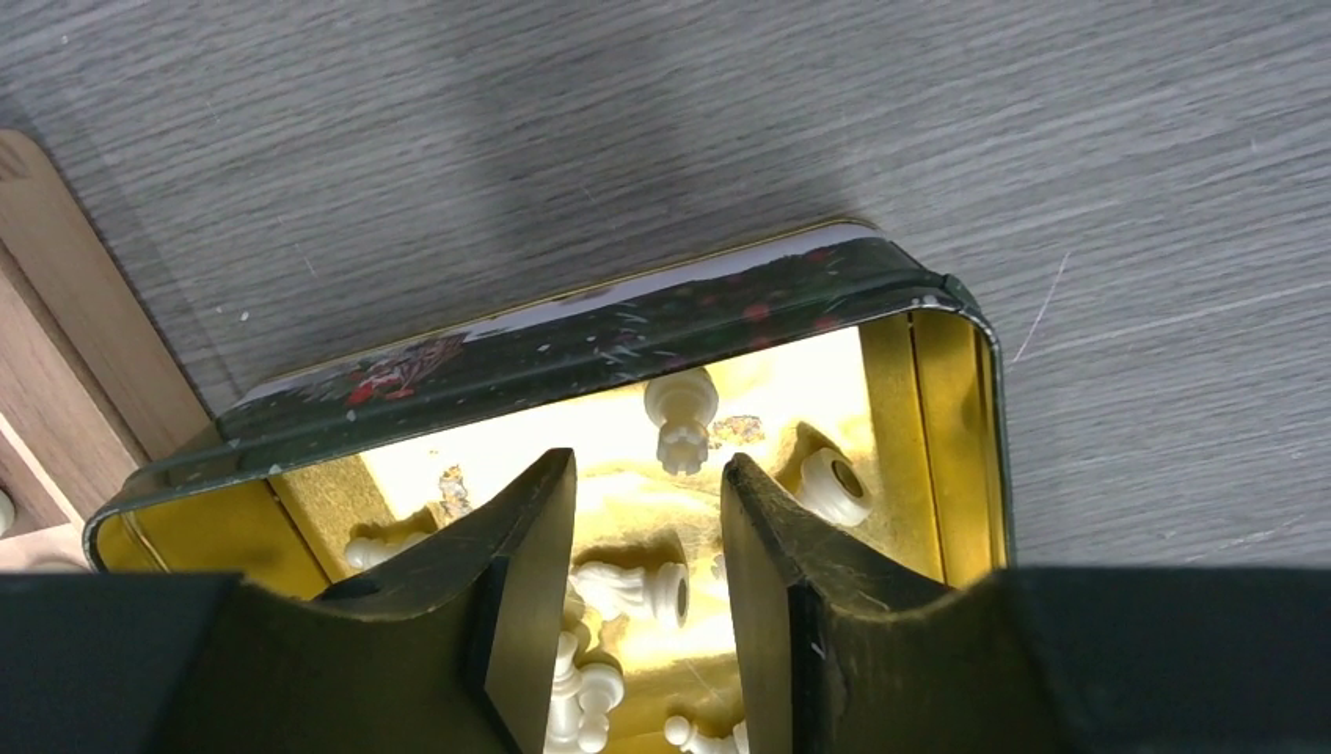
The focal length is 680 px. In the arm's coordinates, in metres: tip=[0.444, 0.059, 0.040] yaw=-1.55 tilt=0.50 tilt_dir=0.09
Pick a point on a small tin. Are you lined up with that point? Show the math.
Small tin: pixel (473, 369)
Spot straight below the gripper: (648, 425)
Offset right in the picture ≈ -0.031 m
Offset up in the picture ≈ 0.027 m
Picture right, in the arm's axes = (cos(yaw), sin(yaw)) = (cos(-1.55), sin(-1.55)) = (0.021, -1.000)
Picture up, in the arm's axes = (-sin(yaw), cos(yaw)) = (1.000, 0.021)
Move = offset right × picture right + offset up × picture up = -0.031 × (0.021, -1.000) + 0.027 × (1.000, 0.021) = (0.026, 0.032) m
Target = tip + move = (0.444, 0.059) + (0.026, 0.032) = (0.470, 0.091) m
Length of the move = √(0.026² + 0.032²) = 0.041 m
Lined up (within 0.02 m)? 0.041 ≥ 0.02, so no
